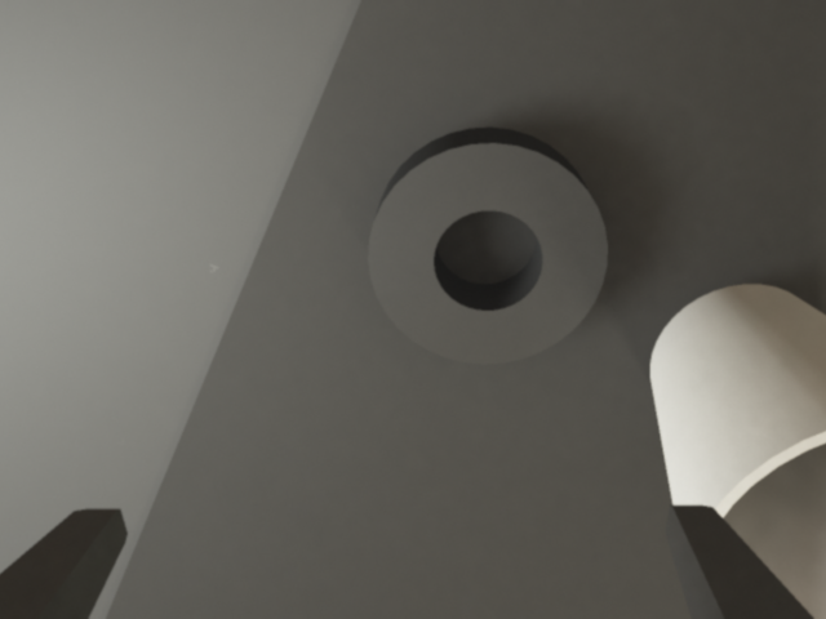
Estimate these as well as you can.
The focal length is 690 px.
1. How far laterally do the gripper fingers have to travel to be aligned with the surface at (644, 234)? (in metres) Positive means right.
+0.070
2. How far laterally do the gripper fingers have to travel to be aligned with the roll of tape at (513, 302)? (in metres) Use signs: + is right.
+0.027
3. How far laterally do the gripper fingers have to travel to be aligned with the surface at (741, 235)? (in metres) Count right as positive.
+0.101
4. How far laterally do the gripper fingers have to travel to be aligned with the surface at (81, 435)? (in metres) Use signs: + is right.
-0.129
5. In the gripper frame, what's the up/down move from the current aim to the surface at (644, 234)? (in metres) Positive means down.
-0.008
